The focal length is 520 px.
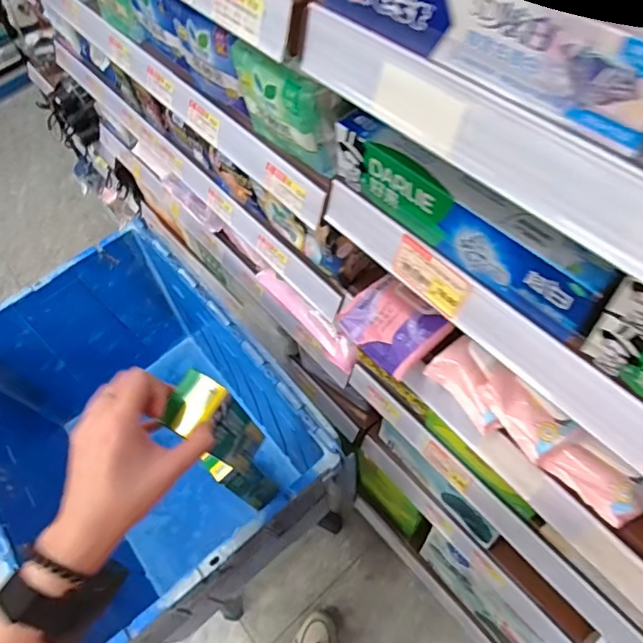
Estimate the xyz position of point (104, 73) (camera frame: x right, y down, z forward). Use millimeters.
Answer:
(-377, -430, 912)

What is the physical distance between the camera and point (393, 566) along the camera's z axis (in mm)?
1269

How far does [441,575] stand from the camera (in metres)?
1.07

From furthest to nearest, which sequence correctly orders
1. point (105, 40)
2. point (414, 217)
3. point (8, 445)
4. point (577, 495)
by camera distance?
point (8, 445), point (105, 40), point (577, 495), point (414, 217)

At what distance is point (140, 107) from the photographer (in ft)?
2.71

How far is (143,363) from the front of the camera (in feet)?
3.71

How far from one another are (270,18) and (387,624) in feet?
4.13

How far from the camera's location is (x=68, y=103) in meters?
1.23

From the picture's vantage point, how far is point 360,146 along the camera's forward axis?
404 millimetres

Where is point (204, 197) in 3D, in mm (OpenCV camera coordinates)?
(-177, -187, 794)

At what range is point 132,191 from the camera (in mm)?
1468

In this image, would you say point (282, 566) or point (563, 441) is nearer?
point (563, 441)

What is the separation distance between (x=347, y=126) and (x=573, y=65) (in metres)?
0.20

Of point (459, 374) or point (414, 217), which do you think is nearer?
point (414, 217)

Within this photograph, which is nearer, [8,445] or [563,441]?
[563,441]

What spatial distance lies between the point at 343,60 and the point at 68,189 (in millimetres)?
2018

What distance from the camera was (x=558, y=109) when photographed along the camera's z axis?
24.6cm

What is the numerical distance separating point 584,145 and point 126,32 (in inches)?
24.21

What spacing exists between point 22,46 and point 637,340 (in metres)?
1.72

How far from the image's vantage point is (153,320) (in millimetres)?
1092

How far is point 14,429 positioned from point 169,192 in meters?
0.50

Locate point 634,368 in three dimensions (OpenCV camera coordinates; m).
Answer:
(0.190, 0.029, 0.318)

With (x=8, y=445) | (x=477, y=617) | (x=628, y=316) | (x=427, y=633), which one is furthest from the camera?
(x=427, y=633)
